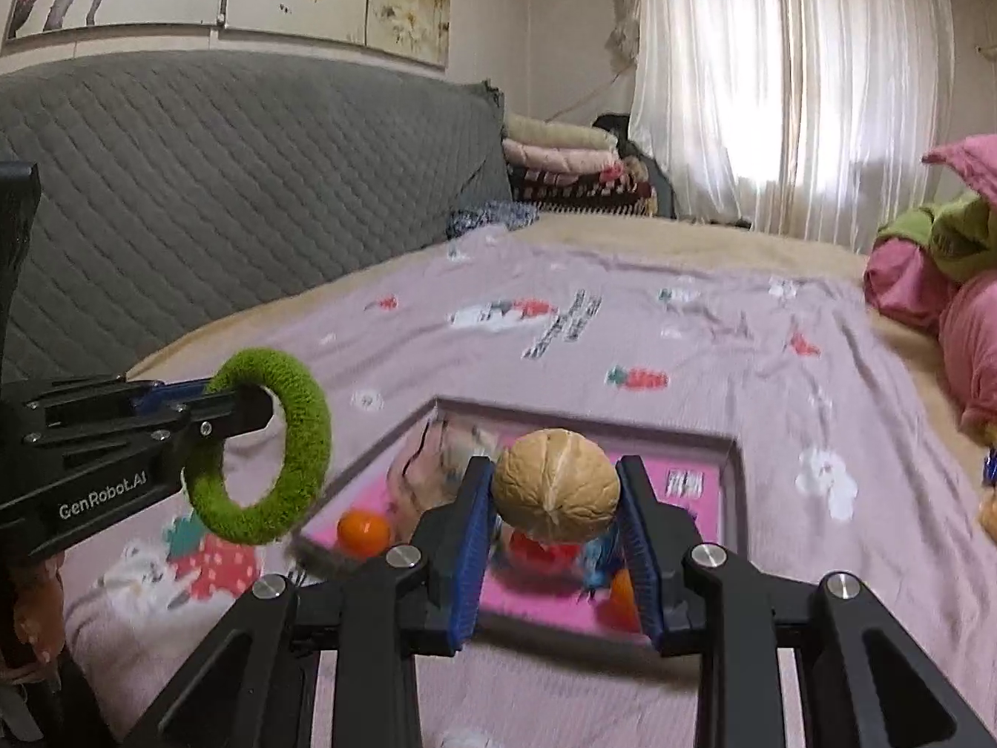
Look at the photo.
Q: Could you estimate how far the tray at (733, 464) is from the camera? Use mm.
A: approximately 365 mm
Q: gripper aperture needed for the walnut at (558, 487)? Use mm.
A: approximately 30 mm
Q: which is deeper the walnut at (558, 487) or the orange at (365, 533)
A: the orange
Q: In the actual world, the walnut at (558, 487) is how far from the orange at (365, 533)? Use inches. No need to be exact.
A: approximately 9 in
